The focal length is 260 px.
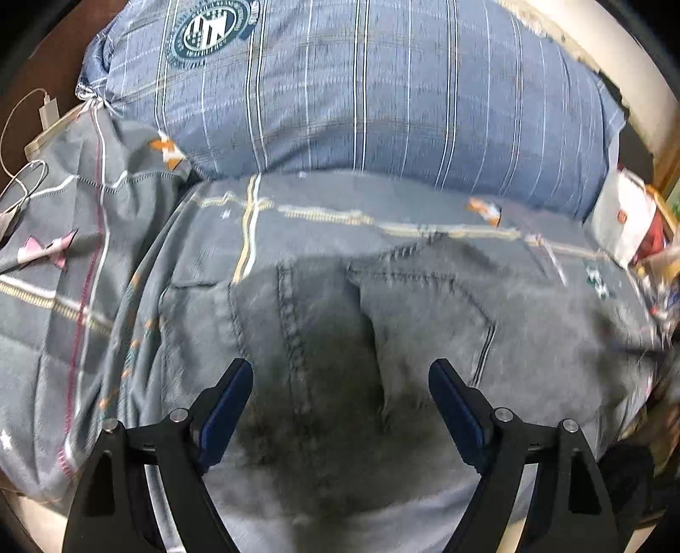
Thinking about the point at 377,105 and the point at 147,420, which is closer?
the point at 147,420

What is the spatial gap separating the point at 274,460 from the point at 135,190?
316mm

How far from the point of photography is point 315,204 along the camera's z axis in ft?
0.98

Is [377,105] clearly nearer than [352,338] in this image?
No

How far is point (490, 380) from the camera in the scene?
0.16m

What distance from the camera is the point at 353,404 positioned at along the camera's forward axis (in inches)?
6.16

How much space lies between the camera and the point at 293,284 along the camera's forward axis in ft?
0.63

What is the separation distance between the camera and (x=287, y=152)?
1.116ft

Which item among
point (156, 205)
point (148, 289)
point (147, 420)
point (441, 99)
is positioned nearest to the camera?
point (147, 420)

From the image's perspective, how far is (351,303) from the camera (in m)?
0.19

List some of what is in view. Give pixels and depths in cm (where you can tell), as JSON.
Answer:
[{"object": "white bag", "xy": [624, 221]}, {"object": "grey patterned bedsheet", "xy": [85, 255]}, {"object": "large blue plaid pillow", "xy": [340, 93], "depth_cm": 28.7}]

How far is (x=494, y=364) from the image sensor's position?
16.7cm

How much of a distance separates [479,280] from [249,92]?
0.37 meters

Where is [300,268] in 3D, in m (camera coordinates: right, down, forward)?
(-0.029, -0.018, 0.199)

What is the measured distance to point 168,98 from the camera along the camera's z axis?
24.2cm

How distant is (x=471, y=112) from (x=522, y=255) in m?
0.24

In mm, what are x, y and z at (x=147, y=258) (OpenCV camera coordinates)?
(-194, -33, 212)

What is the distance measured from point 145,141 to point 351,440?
420 millimetres
